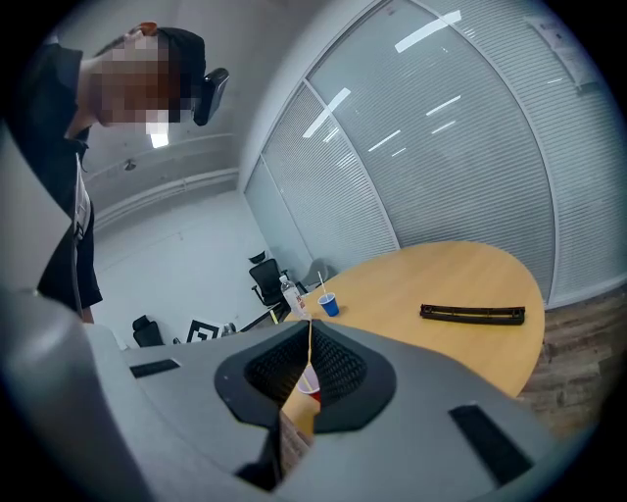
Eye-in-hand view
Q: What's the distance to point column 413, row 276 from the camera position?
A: I'd say 54.2 cm.
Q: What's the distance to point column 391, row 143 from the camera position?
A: I'd say 75.8 cm.
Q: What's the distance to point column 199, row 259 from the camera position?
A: I'd say 223.2 cm.
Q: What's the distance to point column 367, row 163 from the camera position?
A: I'd say 93.1 cm.
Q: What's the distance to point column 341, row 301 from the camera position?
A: I'd say 65.6 cm.
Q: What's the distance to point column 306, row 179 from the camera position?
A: I'd say 141.5 cm.
